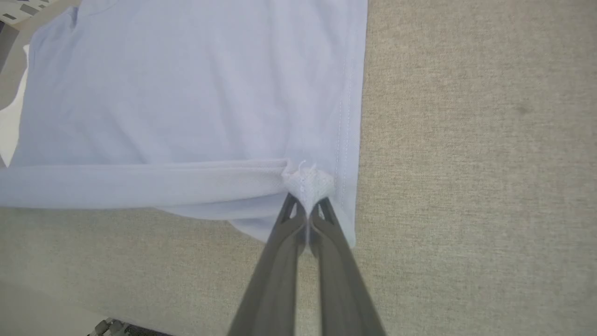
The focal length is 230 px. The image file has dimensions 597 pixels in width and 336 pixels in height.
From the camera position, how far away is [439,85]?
0.165 m

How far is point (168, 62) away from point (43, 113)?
0.191m

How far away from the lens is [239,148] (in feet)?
0.613

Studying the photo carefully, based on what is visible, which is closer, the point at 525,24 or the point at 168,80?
the point at 525,24

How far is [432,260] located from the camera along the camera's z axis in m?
0.150

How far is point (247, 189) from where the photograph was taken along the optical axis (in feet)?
0.570

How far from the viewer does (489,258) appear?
0.464ft

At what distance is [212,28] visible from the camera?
0.219m

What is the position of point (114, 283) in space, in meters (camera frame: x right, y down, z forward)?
(-0.175, 0.111, 0.211)

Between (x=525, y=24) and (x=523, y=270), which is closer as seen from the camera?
(x=523, y=270)

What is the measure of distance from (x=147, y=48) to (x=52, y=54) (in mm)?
175

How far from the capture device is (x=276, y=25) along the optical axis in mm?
200

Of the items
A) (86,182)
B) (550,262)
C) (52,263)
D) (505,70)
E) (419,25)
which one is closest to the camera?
(550,262)

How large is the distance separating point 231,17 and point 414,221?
0.238 m

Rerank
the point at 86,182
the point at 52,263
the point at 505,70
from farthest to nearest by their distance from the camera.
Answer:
1. the point at 52,263
2. the point at 86,182
3. the point at 505,70

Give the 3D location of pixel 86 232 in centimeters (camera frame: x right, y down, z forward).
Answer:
(-21.9, 6.7, 22.9)

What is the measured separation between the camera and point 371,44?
183 millimetres

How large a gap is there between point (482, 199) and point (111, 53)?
380 mm

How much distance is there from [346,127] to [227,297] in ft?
0.530

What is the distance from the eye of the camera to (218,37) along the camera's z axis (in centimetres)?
21.5

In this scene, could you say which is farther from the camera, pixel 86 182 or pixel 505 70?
pixel 86 182

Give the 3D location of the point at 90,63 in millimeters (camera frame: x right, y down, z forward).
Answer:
(-244, -123, 259)

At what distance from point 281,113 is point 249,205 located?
0.077 metres
